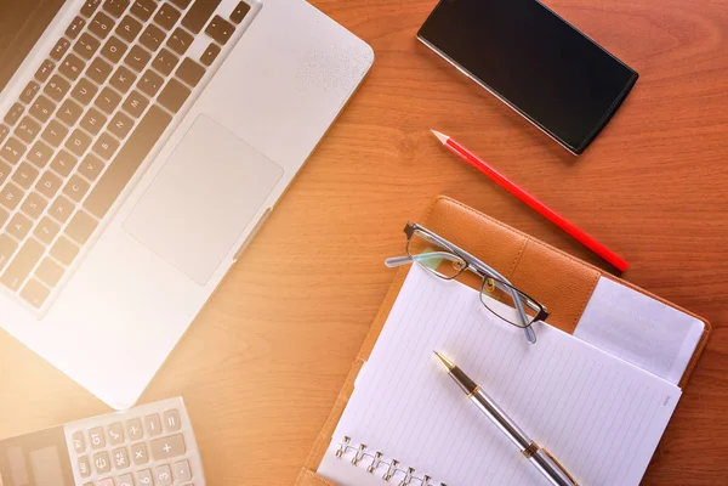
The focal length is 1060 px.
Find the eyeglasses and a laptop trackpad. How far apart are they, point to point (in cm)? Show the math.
Eyeglasses: pixel (462, 261), depth ~ 80.9 cm
Laptop trackpad: pixel (203, 199), depth ~ 81.0 cm
Offset across the image ~ 20.3 cm
Depth offset = 81.0 - 80.9 = 0.1 cm
Straight-line distance = sqrt(offset across the image**2 + depth offset**2) = sqrt(20.3**2 + 0.1**2) = 20.3 cm
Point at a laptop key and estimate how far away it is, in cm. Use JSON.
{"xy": [128, 162], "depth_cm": 80.2}
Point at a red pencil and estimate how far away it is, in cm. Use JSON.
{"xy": [533, 203], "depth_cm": 82.0}
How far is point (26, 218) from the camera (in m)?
0.80
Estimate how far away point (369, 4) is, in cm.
84.4
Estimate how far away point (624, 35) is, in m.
0.83
